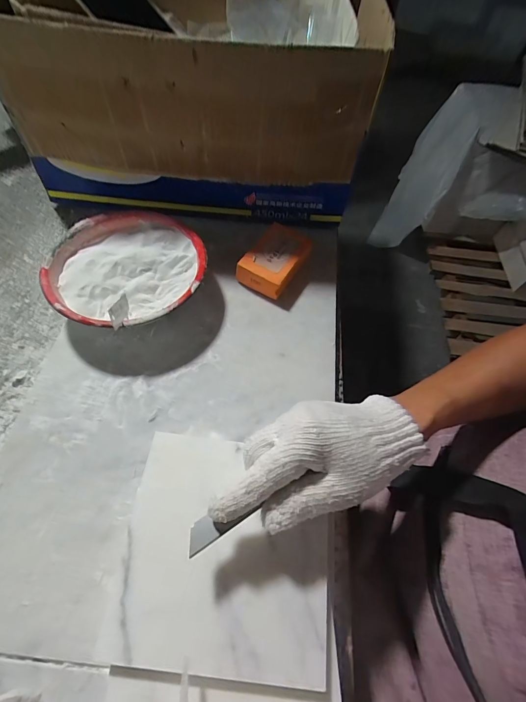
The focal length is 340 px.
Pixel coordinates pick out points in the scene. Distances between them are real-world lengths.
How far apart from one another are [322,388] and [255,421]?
0.081 meters

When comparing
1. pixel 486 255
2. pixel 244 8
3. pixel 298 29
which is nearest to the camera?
pixel 244 8

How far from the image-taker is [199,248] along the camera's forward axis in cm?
39.4

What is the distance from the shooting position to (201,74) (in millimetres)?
330

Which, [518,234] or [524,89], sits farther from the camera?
[518,234]

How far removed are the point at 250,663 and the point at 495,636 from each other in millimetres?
166

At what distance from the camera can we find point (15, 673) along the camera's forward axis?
23.8 centimetres

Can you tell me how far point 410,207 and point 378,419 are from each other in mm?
1239

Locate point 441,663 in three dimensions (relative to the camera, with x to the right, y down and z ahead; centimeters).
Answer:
(13.7, 24.0, 26.4)

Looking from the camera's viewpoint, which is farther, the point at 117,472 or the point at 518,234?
the point at 518,234

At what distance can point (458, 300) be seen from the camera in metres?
1.279

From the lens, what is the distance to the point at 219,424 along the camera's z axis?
13.31 inches

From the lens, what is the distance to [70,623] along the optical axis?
25.4 centimetres

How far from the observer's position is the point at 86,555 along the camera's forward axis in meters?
0.276

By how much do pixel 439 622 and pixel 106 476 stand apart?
297 mm

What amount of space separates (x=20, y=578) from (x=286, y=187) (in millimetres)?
471

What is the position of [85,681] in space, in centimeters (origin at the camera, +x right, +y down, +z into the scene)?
(-12.3, 22.8, 23.7)

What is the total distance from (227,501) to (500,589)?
19.8 centimetres

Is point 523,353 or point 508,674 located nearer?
point 508,674

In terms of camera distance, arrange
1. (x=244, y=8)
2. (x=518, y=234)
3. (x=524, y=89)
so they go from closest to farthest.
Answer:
(x=244, y=8) < (x=524, y=89) < (x=518, y=234)

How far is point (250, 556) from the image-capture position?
25.6cm

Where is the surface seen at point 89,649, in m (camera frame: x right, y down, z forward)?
(-0.125, 0.213, 0.246)

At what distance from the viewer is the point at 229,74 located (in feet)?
1.064
